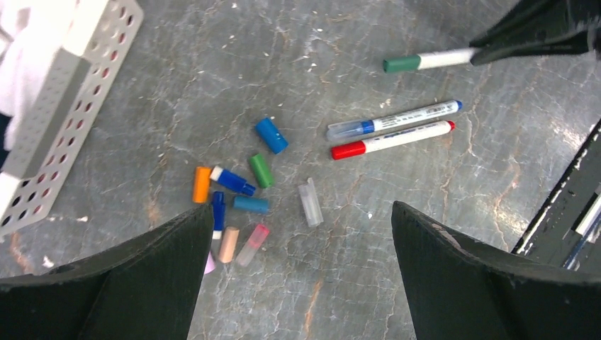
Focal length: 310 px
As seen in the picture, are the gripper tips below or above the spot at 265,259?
above
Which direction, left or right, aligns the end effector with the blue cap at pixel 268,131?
left
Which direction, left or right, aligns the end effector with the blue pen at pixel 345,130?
right
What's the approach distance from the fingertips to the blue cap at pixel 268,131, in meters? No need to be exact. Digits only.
0.11
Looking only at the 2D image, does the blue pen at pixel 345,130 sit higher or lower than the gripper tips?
higher
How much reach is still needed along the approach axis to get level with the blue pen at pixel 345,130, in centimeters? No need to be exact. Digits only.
12
